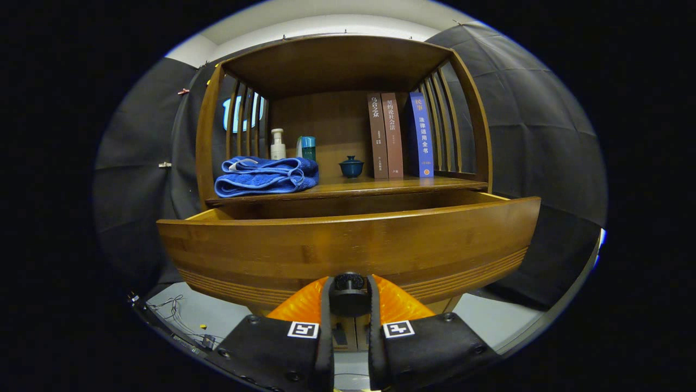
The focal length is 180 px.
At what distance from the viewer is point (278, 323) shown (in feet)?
0.198

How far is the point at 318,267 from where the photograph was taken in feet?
0.453

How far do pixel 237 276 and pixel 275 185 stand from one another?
181mm

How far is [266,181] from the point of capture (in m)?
0.263

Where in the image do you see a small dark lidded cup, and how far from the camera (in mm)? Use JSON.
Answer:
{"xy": [352, 166], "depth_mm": 474}

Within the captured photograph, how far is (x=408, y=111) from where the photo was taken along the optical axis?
415 millimetres

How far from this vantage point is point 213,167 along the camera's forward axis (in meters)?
0.803

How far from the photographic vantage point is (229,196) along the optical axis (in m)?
0.257

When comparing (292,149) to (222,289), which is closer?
(222,289)

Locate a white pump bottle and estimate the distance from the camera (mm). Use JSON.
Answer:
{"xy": [278, 145], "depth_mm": 447}

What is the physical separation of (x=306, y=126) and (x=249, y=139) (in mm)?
212

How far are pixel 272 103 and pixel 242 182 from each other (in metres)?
0.474

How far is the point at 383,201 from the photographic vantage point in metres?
0.308

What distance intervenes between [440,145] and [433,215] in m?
0.400

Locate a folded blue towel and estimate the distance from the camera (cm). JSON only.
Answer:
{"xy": [266, 175], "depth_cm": 27.1}

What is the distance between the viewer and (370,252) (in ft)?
0.449

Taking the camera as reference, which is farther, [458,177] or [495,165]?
[495,165]

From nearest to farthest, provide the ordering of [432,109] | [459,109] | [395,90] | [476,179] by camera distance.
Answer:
[476,179] → [432,109] → [395,90] → [459,109]

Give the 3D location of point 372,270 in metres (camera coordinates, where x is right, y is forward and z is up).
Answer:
(0.017, 0.140, -0.065)

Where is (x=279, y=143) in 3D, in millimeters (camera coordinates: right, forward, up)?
(-206, 452, 195)

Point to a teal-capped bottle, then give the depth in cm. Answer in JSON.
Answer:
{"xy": [308, 147], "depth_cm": 44.6}
